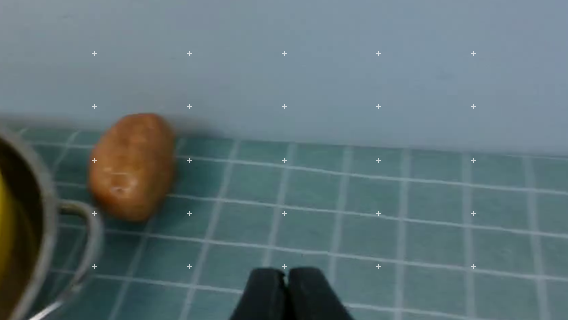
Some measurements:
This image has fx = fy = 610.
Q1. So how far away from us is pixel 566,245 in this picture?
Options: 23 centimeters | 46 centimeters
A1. 46 centimeters

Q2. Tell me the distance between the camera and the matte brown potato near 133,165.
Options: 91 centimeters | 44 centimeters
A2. 44 centimeters

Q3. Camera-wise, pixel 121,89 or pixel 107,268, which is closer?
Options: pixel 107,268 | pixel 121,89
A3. pixel 107,268

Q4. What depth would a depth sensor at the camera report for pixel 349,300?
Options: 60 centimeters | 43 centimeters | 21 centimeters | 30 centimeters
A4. 43 centimeters

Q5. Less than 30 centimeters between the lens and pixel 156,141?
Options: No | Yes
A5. No

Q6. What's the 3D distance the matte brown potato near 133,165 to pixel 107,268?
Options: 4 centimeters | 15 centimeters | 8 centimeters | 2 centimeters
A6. 8 centimeters

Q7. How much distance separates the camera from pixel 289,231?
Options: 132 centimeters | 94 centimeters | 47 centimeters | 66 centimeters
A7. 47 centimeters

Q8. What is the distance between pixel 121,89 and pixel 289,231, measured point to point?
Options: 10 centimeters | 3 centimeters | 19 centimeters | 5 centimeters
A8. 19 centimeters

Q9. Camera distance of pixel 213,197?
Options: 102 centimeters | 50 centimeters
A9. 50 centimeters

